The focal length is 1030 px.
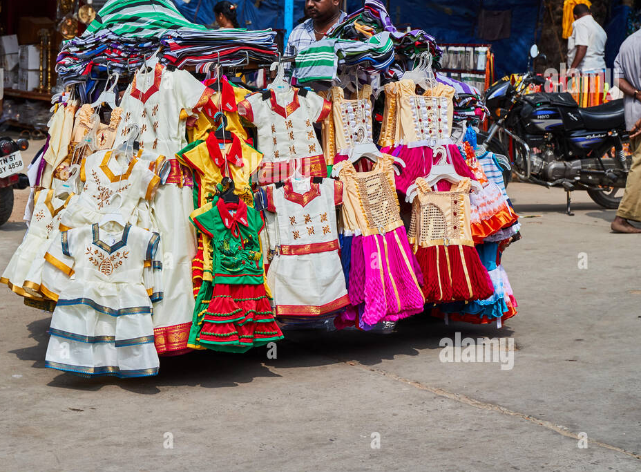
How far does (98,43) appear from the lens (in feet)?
17.5

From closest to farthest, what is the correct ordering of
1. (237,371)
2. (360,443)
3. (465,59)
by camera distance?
(360,443)
(237,371)
(465,59)

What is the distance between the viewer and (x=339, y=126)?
5378 mm

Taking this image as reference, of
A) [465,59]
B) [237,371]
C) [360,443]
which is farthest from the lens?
[465,59]

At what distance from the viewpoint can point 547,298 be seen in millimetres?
6779

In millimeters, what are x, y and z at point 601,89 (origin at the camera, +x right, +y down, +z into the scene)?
(3521, -1840, 13063)

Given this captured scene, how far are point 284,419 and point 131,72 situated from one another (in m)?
2.05

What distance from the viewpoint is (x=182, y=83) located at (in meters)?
4.89

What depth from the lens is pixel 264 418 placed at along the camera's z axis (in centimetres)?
437

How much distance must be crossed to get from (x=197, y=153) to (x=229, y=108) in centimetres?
29

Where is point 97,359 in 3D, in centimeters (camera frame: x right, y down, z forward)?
(-101, 56, 463)

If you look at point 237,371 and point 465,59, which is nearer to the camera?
point 237,371

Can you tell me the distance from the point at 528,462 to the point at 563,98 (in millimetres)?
7049

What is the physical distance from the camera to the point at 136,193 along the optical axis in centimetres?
479

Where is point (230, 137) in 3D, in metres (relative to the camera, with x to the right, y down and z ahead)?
(-0.44, -0.48, 5.00)

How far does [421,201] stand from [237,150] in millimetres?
1098

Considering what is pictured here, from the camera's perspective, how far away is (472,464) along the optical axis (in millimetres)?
3885

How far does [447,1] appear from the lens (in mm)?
17972

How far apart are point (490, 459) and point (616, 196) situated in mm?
7197

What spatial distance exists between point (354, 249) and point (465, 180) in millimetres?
749

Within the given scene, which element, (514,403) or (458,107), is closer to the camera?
(514,403)

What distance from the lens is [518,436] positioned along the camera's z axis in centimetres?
422
